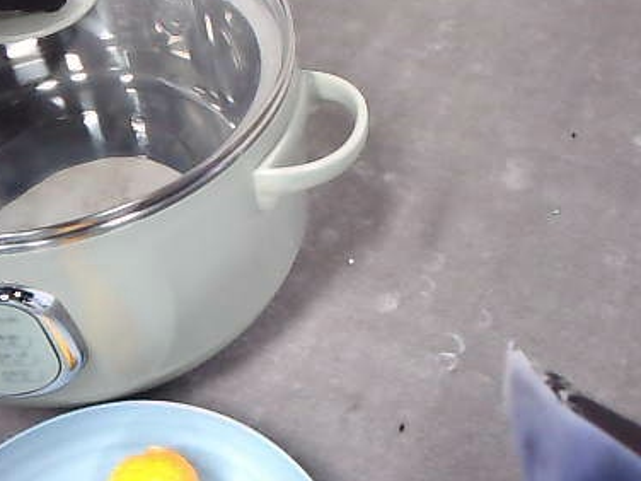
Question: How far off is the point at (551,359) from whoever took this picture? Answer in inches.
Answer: Maybe 15.6 in.

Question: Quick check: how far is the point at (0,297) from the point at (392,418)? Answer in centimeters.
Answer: About 19.1 cm.

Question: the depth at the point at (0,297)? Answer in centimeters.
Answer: It's about 28.3 cm away.

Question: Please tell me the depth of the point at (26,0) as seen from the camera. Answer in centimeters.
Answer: Close to 30.5 cm.

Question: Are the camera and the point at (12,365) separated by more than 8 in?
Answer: Yes.

